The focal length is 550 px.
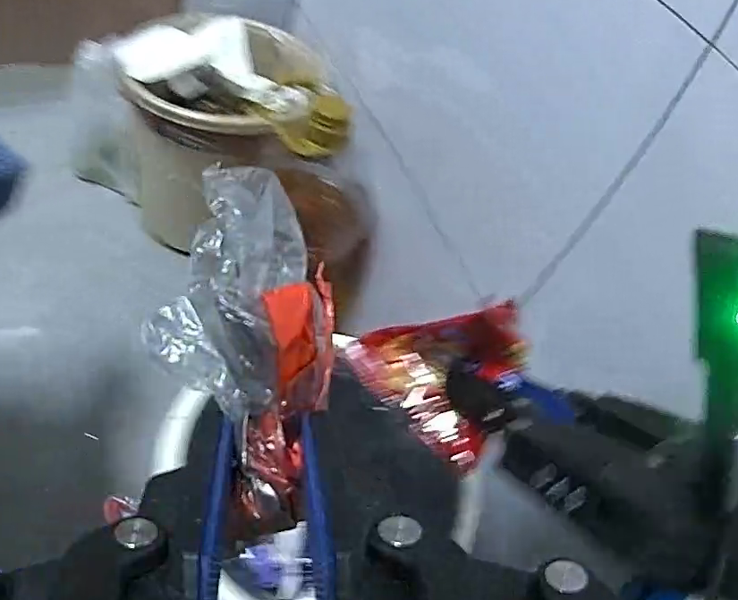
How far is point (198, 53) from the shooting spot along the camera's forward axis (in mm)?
613

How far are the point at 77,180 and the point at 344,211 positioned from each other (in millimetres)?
490

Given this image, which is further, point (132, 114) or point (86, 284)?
point (86, 284)

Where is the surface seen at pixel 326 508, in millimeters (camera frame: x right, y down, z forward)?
(-6, 35, 87)

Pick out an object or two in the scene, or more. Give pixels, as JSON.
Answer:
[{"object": "white bin", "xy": [176, 424]}]

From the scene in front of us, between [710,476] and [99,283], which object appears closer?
[710,476]

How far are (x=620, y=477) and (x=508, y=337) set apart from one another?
0.104 m

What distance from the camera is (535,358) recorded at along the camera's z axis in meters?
0.438

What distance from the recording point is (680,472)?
0.504 ft

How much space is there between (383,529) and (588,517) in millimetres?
105

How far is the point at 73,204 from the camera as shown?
0.770 m

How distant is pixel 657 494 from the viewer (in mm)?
145

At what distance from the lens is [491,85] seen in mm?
434

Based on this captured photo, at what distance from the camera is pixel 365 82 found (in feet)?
2.035

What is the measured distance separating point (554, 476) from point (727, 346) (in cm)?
6.8

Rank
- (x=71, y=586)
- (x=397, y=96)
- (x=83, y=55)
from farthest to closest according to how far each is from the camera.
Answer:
(x=83, y=55)
(x=397, y=96)
(x=71, y=586)

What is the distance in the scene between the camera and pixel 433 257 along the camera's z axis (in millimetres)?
553

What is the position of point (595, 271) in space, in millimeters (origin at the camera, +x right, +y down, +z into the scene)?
(164, -19, 371)
